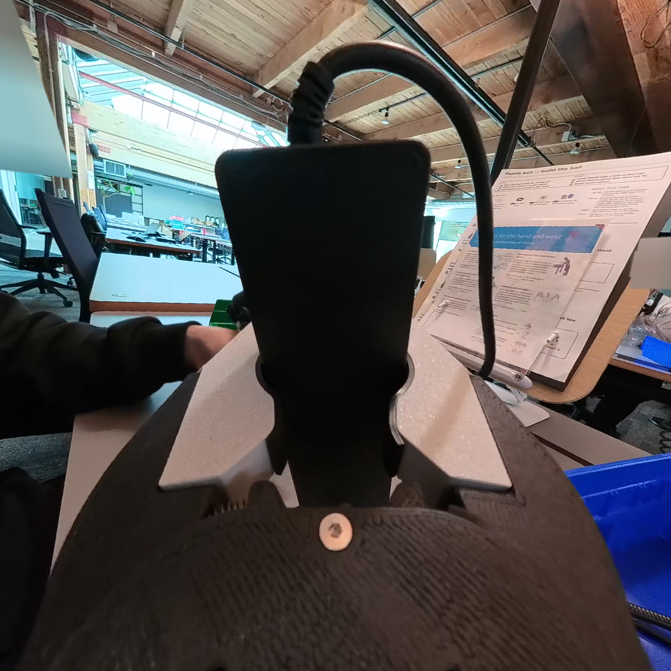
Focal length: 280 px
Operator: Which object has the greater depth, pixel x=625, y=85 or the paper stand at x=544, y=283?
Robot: pixel x=625, y=85
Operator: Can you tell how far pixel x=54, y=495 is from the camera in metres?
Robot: 0.28
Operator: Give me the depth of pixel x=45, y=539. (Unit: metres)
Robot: 0.24
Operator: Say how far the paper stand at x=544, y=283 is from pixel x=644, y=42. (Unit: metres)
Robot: 3.43
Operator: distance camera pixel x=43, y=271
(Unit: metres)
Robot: 2.71
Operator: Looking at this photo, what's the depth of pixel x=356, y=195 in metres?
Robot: 0.06
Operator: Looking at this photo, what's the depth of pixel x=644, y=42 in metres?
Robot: 2.17
